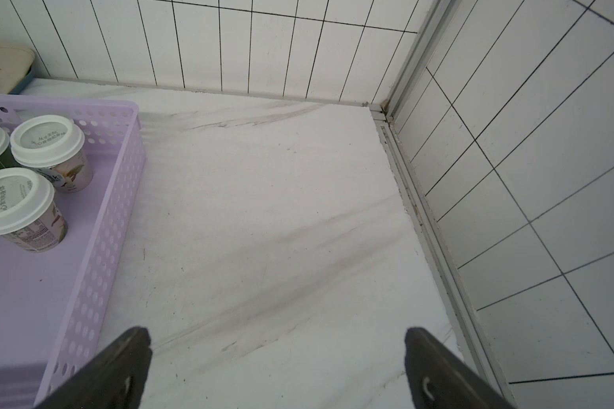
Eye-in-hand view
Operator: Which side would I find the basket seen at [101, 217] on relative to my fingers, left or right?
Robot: Left.
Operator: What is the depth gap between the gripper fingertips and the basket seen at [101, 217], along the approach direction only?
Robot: 161 mm.
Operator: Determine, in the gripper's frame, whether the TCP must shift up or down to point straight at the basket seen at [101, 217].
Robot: Down.
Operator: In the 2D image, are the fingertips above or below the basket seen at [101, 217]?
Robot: Below.
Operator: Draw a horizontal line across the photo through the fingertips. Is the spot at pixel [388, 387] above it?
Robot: No.
